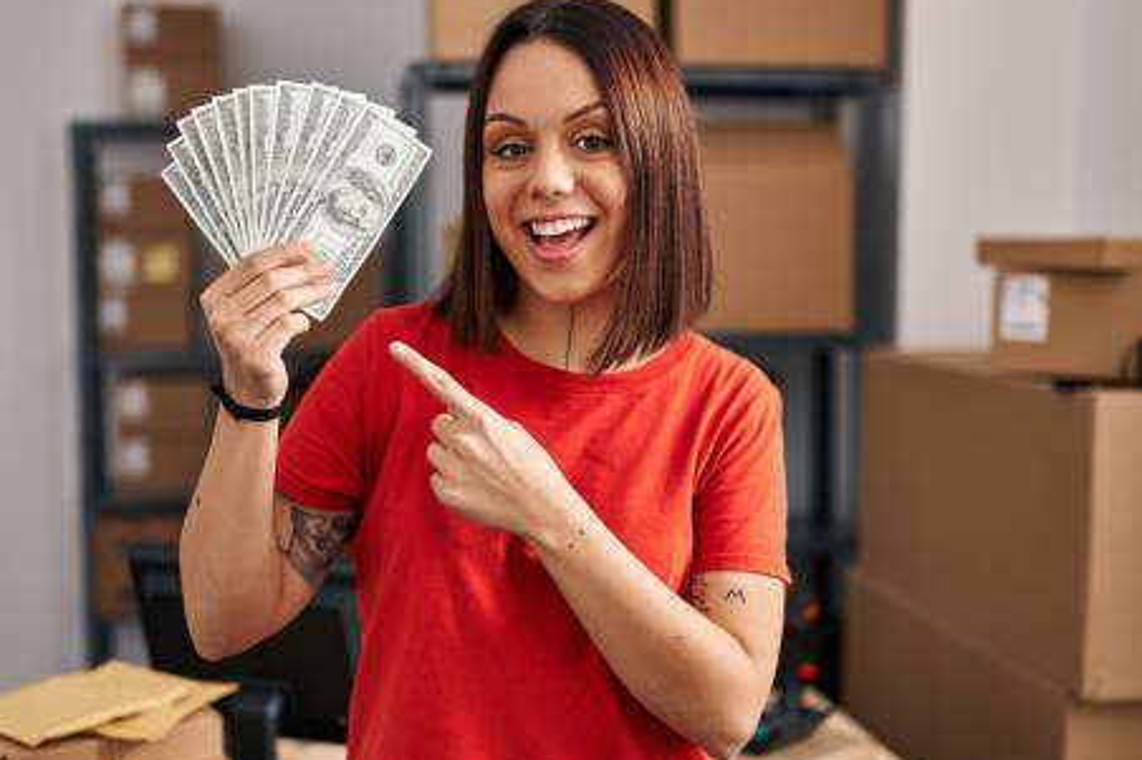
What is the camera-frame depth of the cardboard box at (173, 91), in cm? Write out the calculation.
Edge pixels: (123, 89), (222, 89)
Real span parallel to the image plane ≈ 26.9 cm
Apparent span = 222 − 123 = 99 px
Focal length ≈ 1400 px
Distance = focal length × real span / apparent span = 1400 × 26.9 / 99 = 380.4 cm
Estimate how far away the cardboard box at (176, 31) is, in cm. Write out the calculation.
Edge pixels: (118, 31), (222, 31)
Real span parallel to the image plane ≈ 27.6 cm
Apparent span = 222 − 118 = 104 px
Distance = focal length × real span / apparent span = 1400 × 27.6 / 104 = 371.5 cm
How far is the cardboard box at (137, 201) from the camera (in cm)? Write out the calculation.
Edge pixels: (97, 216), (187, 216)
Real span parallel to the image plane ≈ 23.7 cm
Apparent span = 187 − 97 = 90 px
Distance = focal length × real span / apparent span = 1400 × 23.7 / 90 = 368.7 cm
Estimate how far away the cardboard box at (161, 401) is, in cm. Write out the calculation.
Edge pixels: (106, 404), (215, 404)
Real span parallel to the image plane ≈ 29.3 cm
Apparent span = 215 − 106 = 109 px
Distance = focal length × real span / apparent span = 1400 × 29.3 / 109 = 376.3 cm
